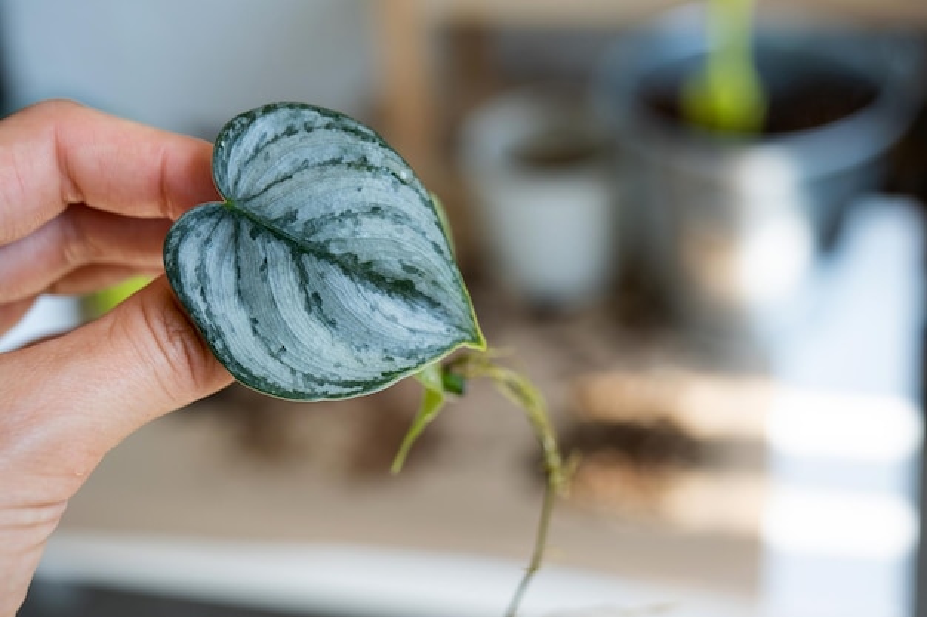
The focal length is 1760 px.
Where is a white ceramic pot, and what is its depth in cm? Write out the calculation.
Pixel: (544, 196)
Edges: (517, 92), (570, 308)
Span in pixels = sqrt((570 - 517)^2 + (308 - 92)^2) = 222 px
Real span ≈ 10.6 cm
Depth = focal length * real span / span in pixels = 1760 * 10.6 / 222 = 84.0 cm
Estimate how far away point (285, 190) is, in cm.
33.0
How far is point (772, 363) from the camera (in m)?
0.782
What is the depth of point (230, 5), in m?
0.970
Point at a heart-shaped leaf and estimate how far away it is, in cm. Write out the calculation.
Pixel: (319, 261)
Edges: (218, 136), (416, 370)
Span in pixels = sqrt((416 - 218)^2 + (370 - 136)^2) = 307 px
Real span ≈ 5.7 cm
Depth = focal length * real span / span in pixels = 1760 * 5.7 / 307 = 32.7 cm
